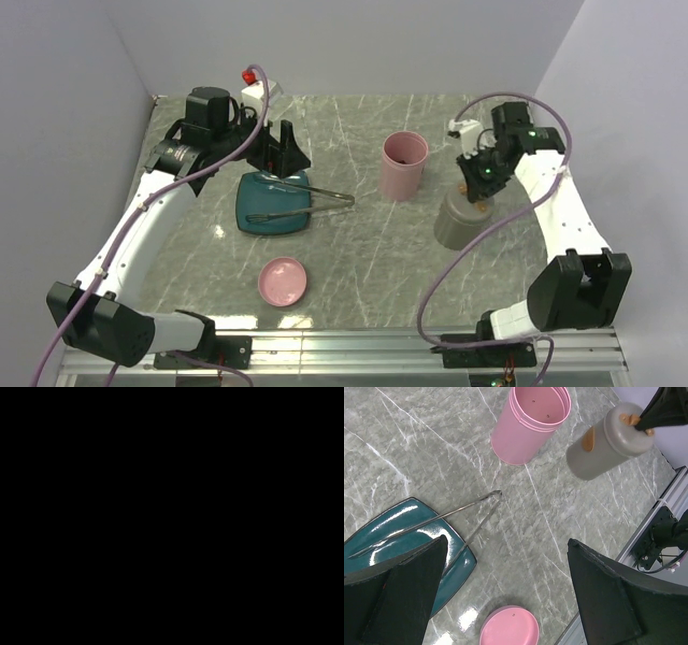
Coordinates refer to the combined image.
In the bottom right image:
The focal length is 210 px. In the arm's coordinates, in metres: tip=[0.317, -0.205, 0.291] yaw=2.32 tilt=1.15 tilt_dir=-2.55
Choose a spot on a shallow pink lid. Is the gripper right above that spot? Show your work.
Shallow pink lid: pixel (509, 625)
Going straight down, the gripper lands at: (467, 557)
Gap right in the picture ≈ 0.090 m
Gap up in the picture ≈ -0.125 m
Picture right, in the arm's axes = (cos(yaw), sin(yaw)) = (cos(2.32), sin(2.32)) = (-0.681, 0.732)
Picture up, in the arm's axes = (-sin(yaw), cos(yaw)) = (-0.732, -0.681)
Move = gap right · picture right + gap up · picture up = 0.090 · (-0.681, 0.732) + (-0.125) · (-0.732, -0.681) = (0.030, 0.151) m
Goal = tip + move = (0.317, -0.205) + (0.030, 0.151) = (0.347, -0.054) m
Distance to move = √(0.030² + 0.151²) = 0.154 m
Lined up (within 0.02 m)? 0.154 ≥ 0.02, so no
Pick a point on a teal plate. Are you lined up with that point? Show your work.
Teal plate: pixel (398, 522)
Going straight down, the gripper lands at: (467, 557)
Gap right in the picture ≈ -0.120 m
Gap up in the picture ≈ 0.056 m
Picture right, in the arm's axes = (cos(yaw), sin(yaw)) = (cos(2.32), sin(2.32)) = (-0.681, 0.732)
Picture up, in the arm's axes = (-sin(yaw), cos(yaw)) = (-0.732, -0.681)
Move = gap right · picture right + gap up · picture up = -0.120 · (-0.681, 0.732) + 0.056 · (-0.732, -0.681) = (0.041, -0.126) m
Goal = tip + move = (0.317, -0.205) + (0.041, -0.126) = (0.358, -0.331) m
Distance to move = √(0.041² + (-0.126)²) = 0.133 m
Lined up (within 0.02 m)? 0.133 ≥ 0.02, so no
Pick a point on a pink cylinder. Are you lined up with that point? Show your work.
Pink cylinder: pixel (532, 422)
Going straight down, the gripper lands at: (467, 557)
Gap right in the picture ≈ 0.072 m
Gap up in the picture ≈ 0.206 m
Picture right, in the arm's axes = (cos(yaw), sin(yaw)) = (cos(2.32), sin(2.32)) = (-0.681, 0.732)
Picture up, in the arm's axes = (-sin(yaw), cos(yaw)) = (-0.732, -0.681)
Move = gap right · picture right + gap up · picture up = 0.072 · (-0.681, 0.732) + 0.206 · (-0.732, -0.681) = (-0.200, -0.088) m
Goal = tip + move = (0.317, -0.205) + (-0.200, -0.088) = (0.117, -0.293) m
Distance to move = √((-0.200)² + (-0.088)²) = 0.219 m
Lined up (within 0.02 m)? 0.219 ≥ 0.02, so no
